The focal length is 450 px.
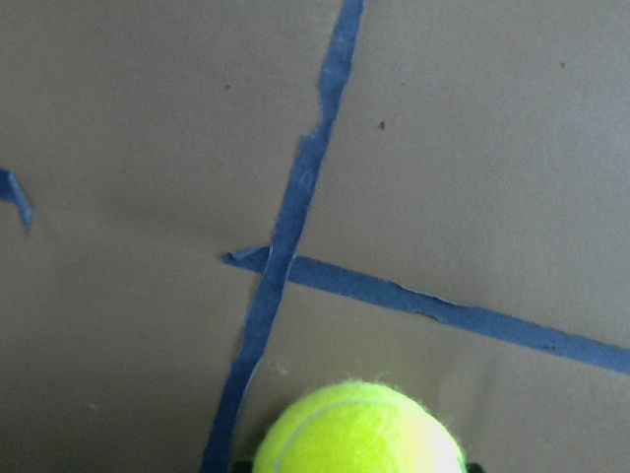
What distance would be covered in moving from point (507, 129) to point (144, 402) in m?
0.16

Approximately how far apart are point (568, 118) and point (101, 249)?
6.91 inches

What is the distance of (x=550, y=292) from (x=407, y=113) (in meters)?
0.09

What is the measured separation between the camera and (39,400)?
153 mm

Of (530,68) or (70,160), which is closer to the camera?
(70,160)

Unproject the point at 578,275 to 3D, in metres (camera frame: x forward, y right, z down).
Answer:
(0.179, 0.103, 0.016)

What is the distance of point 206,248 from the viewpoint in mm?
157

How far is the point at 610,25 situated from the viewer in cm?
17.2

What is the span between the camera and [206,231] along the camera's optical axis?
0.513 feet

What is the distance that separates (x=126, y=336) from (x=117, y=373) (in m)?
0.01

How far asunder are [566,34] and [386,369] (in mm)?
142

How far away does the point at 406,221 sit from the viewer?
6.56 inches

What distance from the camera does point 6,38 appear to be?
143 millimetres

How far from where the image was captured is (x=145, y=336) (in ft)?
0.51

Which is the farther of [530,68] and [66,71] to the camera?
[530,68]

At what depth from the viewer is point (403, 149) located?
164 millimetres

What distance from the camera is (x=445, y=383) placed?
17.4 centimetres

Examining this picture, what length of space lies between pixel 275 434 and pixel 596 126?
163 mm

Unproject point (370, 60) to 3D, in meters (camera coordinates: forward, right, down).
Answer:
(0.160, 0.019, -0.061)

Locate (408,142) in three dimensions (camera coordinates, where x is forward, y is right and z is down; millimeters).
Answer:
(164, 33, -33)
